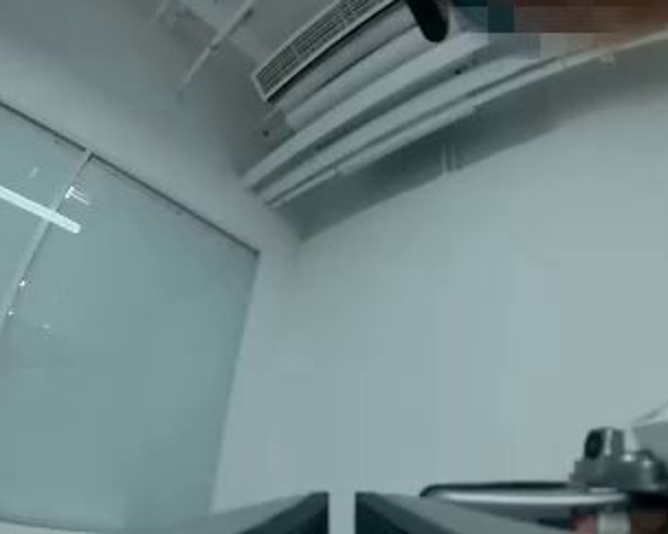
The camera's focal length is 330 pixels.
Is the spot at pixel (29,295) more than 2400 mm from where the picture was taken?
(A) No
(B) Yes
(A)
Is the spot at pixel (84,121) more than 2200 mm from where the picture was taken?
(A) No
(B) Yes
(A)
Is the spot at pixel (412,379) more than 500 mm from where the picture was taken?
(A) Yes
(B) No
(A)
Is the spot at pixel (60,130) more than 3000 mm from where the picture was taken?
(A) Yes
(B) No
(B)
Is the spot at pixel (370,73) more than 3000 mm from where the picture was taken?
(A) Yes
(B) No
(B)
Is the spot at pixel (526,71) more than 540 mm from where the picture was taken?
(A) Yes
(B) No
(A)
